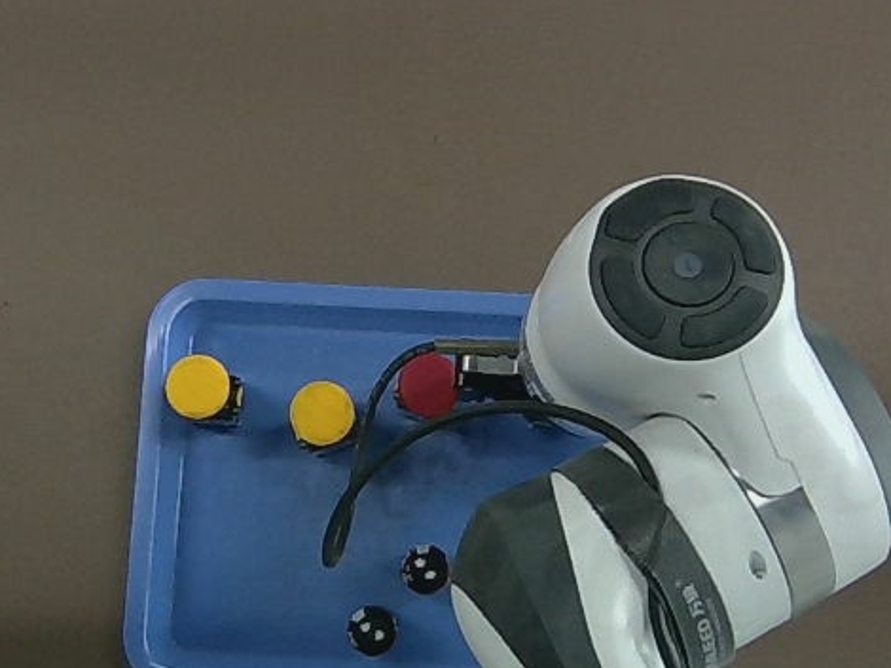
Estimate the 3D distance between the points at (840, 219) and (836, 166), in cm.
3.7
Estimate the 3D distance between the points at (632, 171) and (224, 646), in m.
0.415
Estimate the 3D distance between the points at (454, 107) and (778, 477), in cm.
48.6
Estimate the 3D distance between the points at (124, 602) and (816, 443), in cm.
50.0
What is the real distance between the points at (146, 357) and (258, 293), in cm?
8.3
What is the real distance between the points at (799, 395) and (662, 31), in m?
0.490
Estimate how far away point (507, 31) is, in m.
0.886
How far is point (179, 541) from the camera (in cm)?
84.1
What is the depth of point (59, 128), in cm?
88.3
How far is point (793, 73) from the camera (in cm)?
88.4
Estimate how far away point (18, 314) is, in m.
0.872
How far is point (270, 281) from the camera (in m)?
0.855
